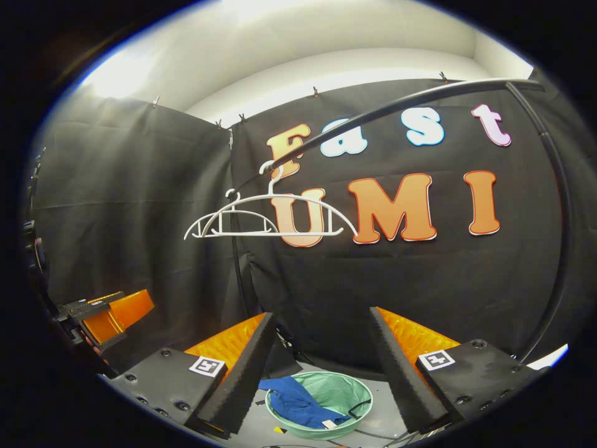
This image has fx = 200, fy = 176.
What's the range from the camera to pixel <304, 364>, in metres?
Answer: roughly 1.119 metres
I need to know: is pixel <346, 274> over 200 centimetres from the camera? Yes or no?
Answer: no
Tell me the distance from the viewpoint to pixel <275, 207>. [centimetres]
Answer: roughly 114.6 centimetres
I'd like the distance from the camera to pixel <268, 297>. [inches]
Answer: roughly 49.3 inches
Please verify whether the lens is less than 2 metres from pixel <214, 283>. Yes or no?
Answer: yes
